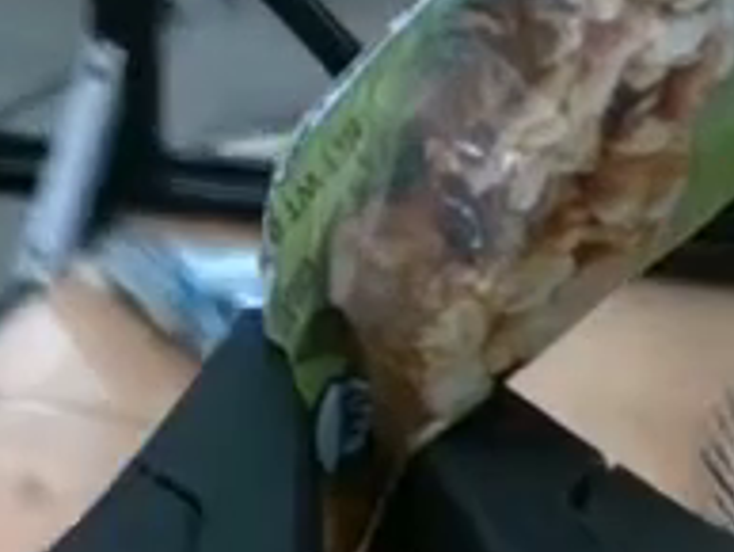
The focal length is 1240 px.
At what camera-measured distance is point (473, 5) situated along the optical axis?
8.4cm

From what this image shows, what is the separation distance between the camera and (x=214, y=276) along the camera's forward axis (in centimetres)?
70.5

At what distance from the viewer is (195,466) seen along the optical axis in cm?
7.6

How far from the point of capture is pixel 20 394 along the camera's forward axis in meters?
0.60

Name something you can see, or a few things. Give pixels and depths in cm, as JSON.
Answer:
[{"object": "green-and-tan granola bar", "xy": [701, 28], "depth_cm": 8.2}]

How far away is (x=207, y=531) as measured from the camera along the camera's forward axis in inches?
2.67

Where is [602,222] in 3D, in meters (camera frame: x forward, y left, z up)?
(0.084, -0.015, 0.004)

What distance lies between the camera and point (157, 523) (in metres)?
0.07

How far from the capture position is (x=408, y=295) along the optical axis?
0.09 m

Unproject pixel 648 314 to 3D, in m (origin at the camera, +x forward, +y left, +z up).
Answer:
(0.715, -0.152, -0.019)

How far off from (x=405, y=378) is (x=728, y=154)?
26 millimetres

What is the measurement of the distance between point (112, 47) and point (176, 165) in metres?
0.10

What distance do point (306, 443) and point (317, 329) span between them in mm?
11

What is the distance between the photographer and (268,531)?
0.07m
